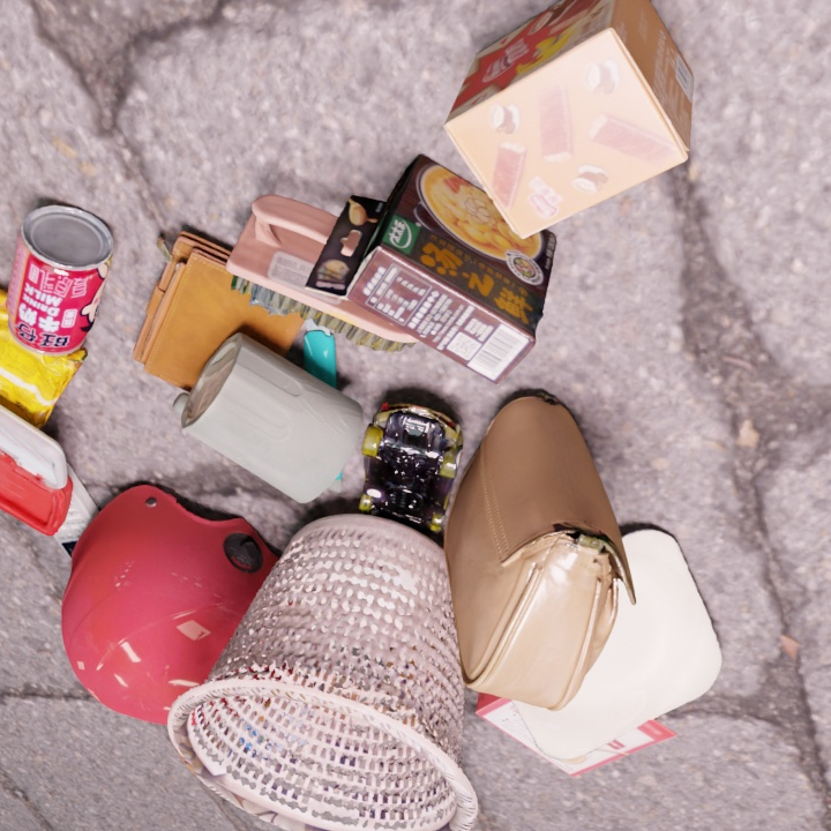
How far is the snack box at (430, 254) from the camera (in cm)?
62.7
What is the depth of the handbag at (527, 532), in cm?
70.0
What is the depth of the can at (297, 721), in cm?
105.6
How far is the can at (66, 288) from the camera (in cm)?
76.8
